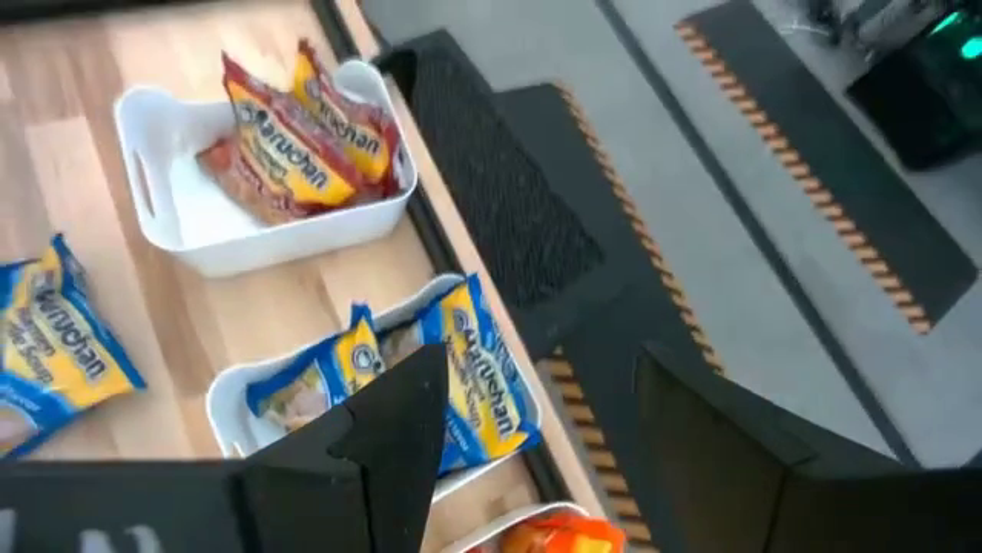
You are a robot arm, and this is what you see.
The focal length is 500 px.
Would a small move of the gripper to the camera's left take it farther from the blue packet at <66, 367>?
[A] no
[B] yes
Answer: A
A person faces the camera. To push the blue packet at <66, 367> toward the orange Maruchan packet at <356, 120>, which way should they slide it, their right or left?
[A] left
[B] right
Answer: A
